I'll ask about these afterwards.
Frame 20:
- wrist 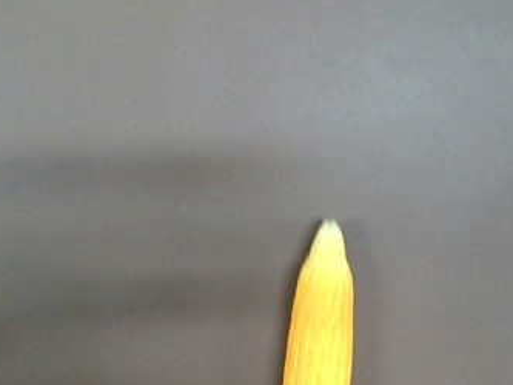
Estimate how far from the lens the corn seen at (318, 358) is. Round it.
41 cm
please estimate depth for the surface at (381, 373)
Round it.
45 cm
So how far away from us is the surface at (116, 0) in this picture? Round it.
42 cm
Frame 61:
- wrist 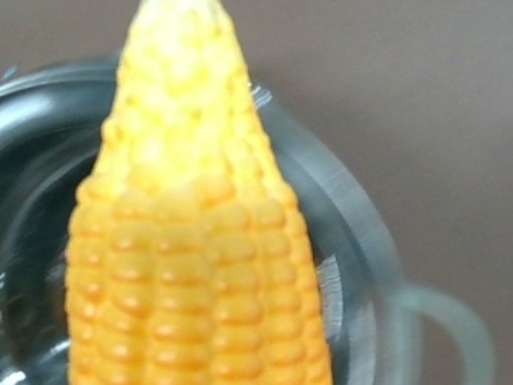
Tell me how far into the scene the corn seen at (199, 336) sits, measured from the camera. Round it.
10 cm
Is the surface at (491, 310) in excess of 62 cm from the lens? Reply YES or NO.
NO
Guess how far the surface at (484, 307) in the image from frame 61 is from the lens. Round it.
35 cm
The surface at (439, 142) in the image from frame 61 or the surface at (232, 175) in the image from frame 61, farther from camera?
The surface at (439, 142) in the image from frame 61
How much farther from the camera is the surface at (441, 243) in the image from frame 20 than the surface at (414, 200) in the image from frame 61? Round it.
8 cm
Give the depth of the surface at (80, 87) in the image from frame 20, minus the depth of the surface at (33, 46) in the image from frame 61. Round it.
6 cm
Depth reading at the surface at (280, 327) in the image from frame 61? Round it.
10 cm
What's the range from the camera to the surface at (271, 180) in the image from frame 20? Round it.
43 cm
